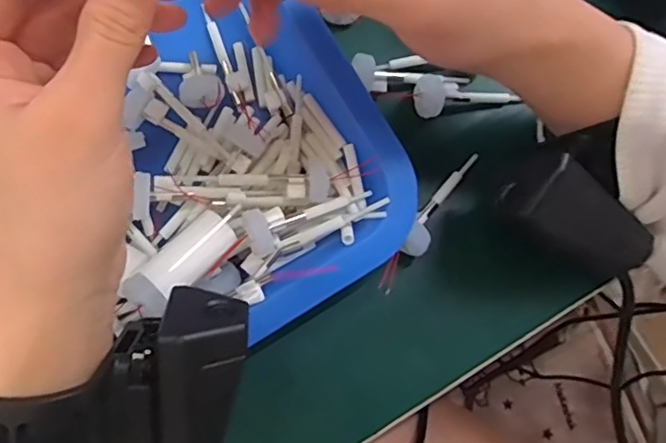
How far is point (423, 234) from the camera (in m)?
0.26
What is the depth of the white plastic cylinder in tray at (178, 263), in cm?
24.1
